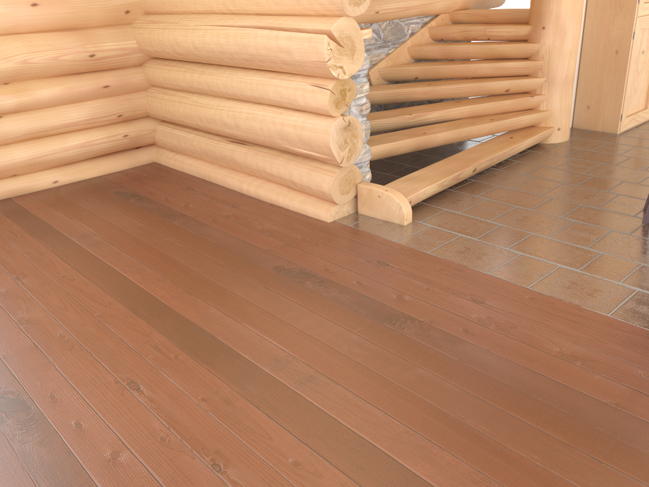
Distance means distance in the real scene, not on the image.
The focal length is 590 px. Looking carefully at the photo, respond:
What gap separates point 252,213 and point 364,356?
2.45m

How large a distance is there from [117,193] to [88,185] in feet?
1.77

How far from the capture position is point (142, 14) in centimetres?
661

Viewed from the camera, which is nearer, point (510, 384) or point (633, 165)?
point (510, 384)

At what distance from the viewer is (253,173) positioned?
578 cm

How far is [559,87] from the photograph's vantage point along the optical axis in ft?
22.1

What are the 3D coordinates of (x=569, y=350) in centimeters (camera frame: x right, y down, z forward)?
(132, 57, 319)

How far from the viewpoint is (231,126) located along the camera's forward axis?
573 cm

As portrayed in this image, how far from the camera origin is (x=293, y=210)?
5.35 metres

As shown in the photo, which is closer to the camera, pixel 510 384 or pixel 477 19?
pixel 510 384

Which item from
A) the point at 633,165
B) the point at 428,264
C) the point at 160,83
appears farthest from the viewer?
the point at 160,83

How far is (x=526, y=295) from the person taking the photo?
12.3ft

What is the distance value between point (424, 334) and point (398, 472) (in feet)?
3.49

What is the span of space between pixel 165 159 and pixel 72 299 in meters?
3.23

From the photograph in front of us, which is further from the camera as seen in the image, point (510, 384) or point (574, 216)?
point (574, 216)

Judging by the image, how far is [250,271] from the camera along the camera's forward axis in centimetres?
427

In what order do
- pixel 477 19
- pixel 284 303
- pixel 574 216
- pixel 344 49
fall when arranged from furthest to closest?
1. pixel 477 19
2. pixel 574 216
3. pixel 344 49
4. pixel 284 303

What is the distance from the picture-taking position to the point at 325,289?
397 cm

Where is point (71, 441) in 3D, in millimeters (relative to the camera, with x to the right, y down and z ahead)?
(-1171, 916, 2753)

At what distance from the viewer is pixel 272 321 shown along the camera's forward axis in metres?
3.63

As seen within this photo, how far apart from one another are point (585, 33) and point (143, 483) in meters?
6.95

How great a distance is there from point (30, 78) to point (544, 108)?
557 centimetres

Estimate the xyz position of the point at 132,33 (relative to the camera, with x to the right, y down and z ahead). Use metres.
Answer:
(-2.11, -2.30, 6.53)
